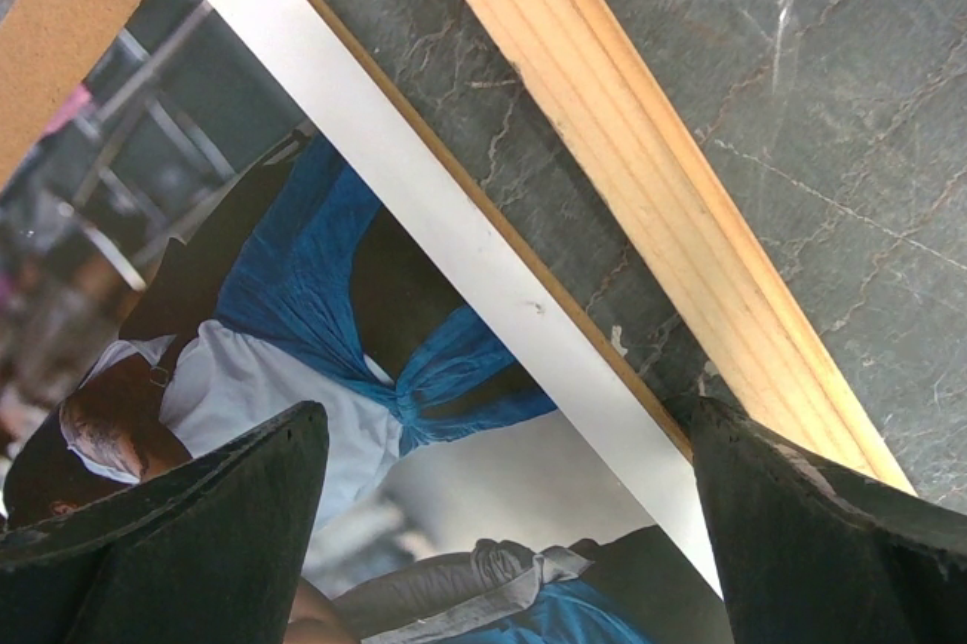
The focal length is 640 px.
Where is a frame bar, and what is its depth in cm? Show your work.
Pixel: (647, 184)
Opposite edges: (644, 260), (731, 201)
Size in pixels = √((731 - 644)² + (260 - 201)²) = 105 px
Physical size ≈ 2.0 cm
Distance = focal length × physical size / size in pixels = 640 × 2.0 / 105 = 12.2 cm
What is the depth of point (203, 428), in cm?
17.0
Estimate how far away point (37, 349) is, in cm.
16.9
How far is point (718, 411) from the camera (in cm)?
13.3
